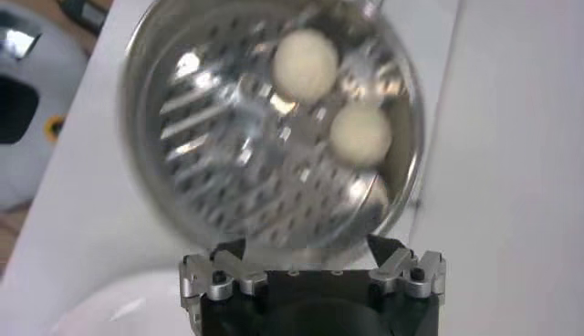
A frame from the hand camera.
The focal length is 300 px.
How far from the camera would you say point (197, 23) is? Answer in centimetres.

Somewhere near 30.3 centimetres.

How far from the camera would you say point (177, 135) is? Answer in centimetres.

Somewhere near 31.3 centimetres.

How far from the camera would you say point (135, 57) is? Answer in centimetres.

Somewhere near 25.6 centimetres.

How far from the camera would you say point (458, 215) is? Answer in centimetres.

Somewhere near 59.2 centimetres.

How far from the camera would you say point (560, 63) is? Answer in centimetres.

Somewhere near 65.8 centimetres.

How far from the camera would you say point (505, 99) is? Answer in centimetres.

Somewhere near 63.8 centimetres.

